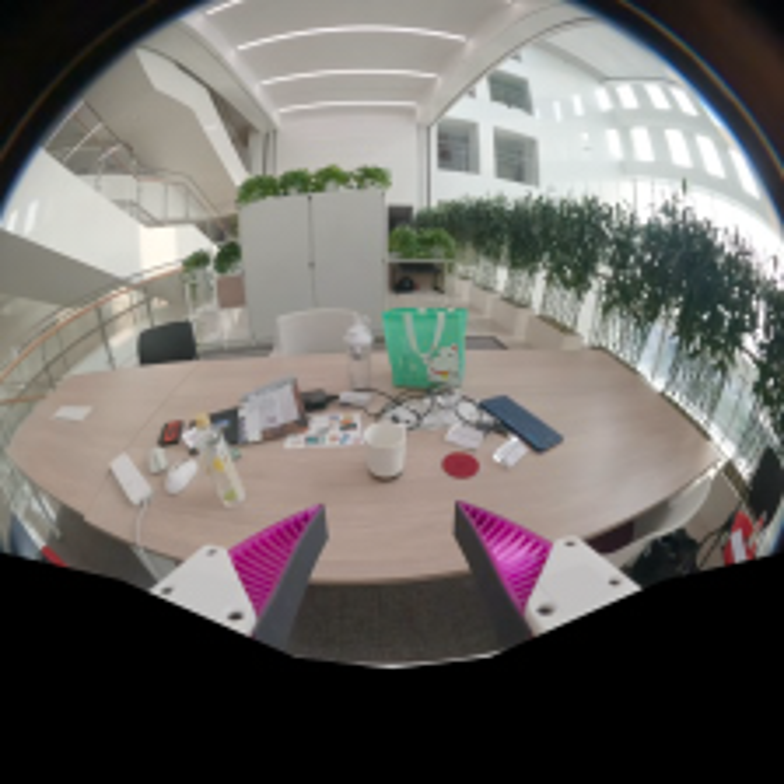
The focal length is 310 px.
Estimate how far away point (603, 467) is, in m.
0.656
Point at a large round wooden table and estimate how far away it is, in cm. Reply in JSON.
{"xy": [596, 439], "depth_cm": 76.6}
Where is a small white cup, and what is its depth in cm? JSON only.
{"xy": [386, 449], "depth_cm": 61.9}
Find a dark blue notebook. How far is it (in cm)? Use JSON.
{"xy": [519, 425], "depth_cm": 82.4}
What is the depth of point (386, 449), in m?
0.619
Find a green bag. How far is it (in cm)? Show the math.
Pixel: (425, 344)
Opposite edges: (390, 350), (463, 350)
Size in pixels = 463 - 390 = 73 px
Physical size ≈ 23.8 cm
Distance from the camera = focal length * physical size / size in pixels = 310 * 23.8 / 73 = 101.1 cm
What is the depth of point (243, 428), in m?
0.811
